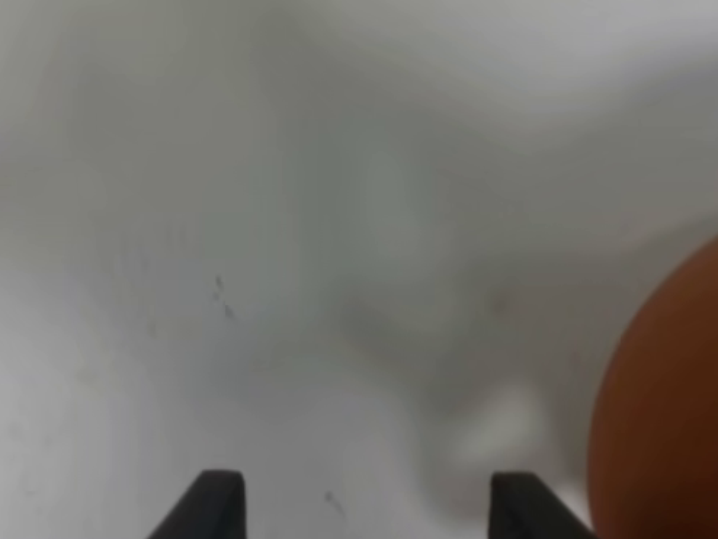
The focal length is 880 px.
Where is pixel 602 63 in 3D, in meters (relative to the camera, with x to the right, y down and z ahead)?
(0.049, -0.041, 0.180)

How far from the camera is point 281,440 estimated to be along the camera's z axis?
17.8cm

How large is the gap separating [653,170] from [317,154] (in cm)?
6.7

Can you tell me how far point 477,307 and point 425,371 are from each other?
0.055 feet

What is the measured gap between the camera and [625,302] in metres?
0.176

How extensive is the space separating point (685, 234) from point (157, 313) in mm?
107

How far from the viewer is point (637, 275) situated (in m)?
0.176

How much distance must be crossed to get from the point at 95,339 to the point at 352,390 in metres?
0.054

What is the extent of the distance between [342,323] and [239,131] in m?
0.045

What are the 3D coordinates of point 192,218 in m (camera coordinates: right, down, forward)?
(-0.034, -0.010, 0.181)

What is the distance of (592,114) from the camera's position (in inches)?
7.06

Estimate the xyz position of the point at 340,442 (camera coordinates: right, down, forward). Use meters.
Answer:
(-0.004, 0.035, 0.177)

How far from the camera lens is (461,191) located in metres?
0.179

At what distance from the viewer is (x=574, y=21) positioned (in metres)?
0.181

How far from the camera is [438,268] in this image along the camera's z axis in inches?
7.03

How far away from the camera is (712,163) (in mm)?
178

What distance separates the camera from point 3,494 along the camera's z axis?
17.9 cm
